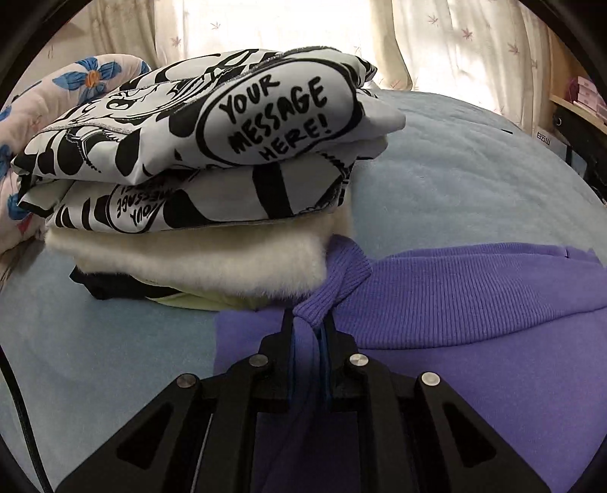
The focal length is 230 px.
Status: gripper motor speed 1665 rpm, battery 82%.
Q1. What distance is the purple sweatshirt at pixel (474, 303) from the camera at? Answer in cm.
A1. 10.1cm

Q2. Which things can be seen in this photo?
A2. A gripper holding a purple garment, a stack of folded fabrics, a light blue bed, a floral fabric item and patterned curtains.

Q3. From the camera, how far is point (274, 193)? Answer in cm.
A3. 7.3cm

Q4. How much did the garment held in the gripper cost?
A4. Can't tell from the photo.

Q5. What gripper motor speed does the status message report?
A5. 1665 rpm

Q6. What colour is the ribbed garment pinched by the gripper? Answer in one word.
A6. Purple

